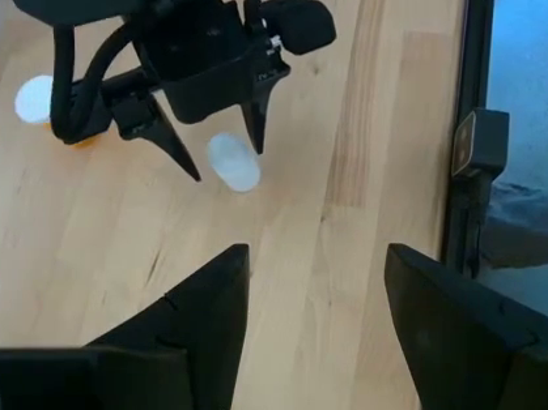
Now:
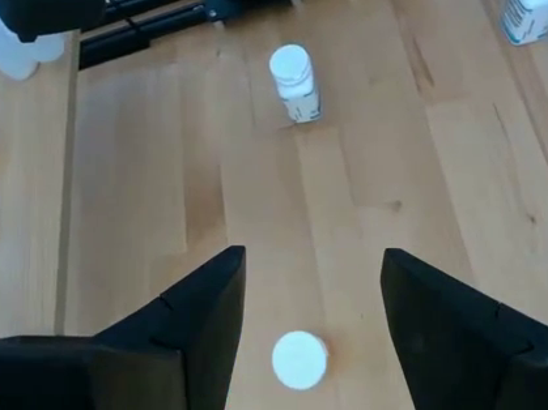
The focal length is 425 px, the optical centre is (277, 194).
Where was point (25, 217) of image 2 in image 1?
out of view
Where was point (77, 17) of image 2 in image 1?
moved
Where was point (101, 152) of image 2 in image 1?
out of view
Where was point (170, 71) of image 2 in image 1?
out of view
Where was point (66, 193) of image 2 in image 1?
out of view
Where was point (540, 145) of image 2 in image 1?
[359, 15]
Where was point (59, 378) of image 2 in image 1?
on the gripper
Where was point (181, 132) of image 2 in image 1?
out of view
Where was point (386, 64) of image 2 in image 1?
out of view
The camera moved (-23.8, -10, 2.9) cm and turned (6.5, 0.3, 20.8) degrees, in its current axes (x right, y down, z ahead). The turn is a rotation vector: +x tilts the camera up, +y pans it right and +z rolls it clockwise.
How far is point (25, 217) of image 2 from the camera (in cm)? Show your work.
Same point in image 1: out of view, so can't triangulate
Depth by eye ≈ 36.0 cm
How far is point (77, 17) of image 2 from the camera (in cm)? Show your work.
Same point in image 1: it moved, so can't triangulate
Depth by eye ≈ 28.1 cm
